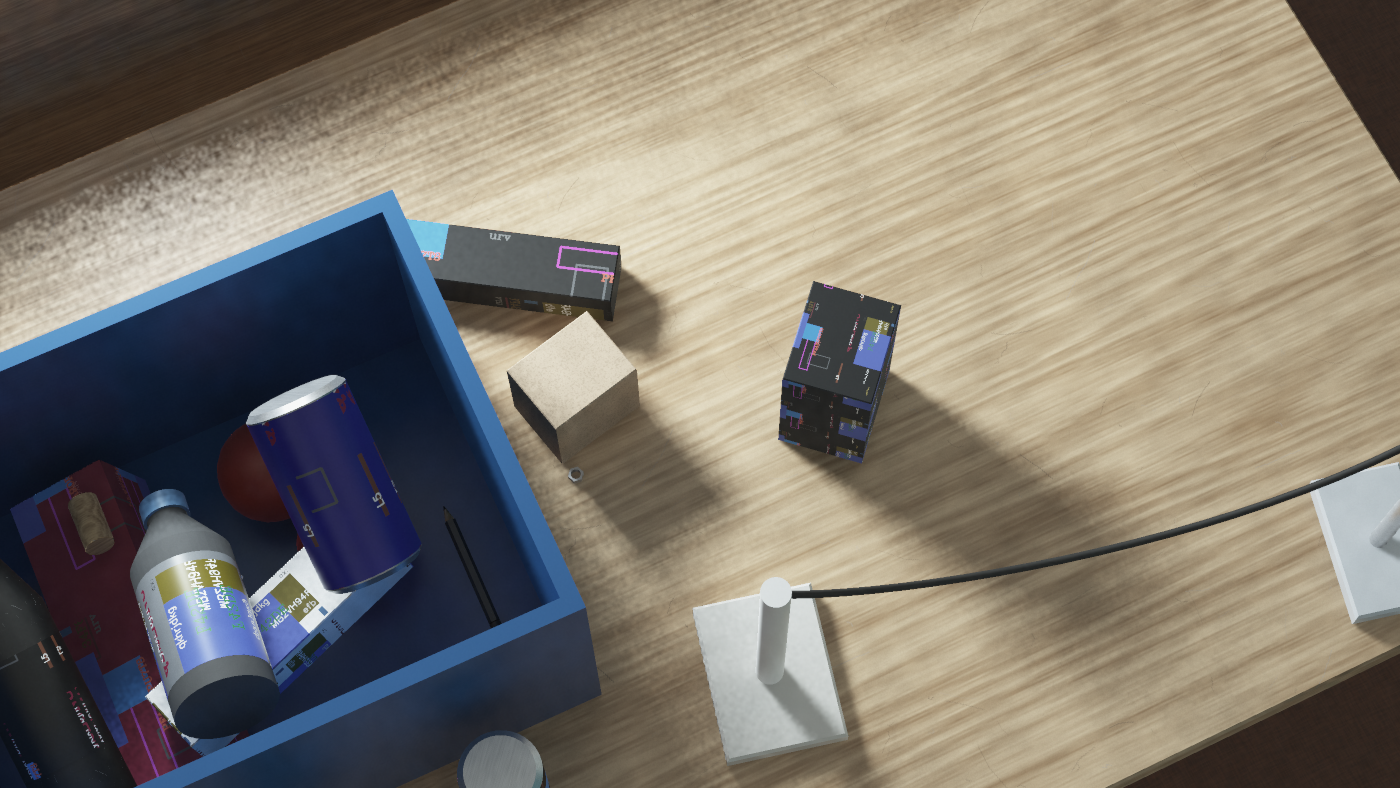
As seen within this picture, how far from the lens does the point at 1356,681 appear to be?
2335mm

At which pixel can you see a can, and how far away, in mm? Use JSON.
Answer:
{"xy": [334, 484], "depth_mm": 1529}

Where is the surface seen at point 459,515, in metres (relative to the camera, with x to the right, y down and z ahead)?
(-0.166, 0.084, 1.749)

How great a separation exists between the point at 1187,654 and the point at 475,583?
0.485 metres

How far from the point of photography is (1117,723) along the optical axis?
5.573 feet

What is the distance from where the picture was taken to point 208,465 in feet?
5.783

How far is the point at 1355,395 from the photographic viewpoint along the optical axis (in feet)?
5.835

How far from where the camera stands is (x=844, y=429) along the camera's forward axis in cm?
170.9

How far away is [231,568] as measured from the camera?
1.564 meters

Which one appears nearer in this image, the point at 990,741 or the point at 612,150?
the point at 990,741

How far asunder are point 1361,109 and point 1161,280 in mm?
826

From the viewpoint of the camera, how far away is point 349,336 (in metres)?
1.738

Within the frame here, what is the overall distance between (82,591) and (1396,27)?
59.88 inches

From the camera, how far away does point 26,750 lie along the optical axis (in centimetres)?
155.8

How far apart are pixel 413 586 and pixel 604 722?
6.37 inches

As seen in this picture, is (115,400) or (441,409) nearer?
(115,400)

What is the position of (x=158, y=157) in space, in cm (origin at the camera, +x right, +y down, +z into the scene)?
(-39.5, -17.2, 184.8)

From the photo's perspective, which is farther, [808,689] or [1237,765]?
[1237,765]

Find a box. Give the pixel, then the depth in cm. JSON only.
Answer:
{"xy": [574, 387], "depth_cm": 170.6}
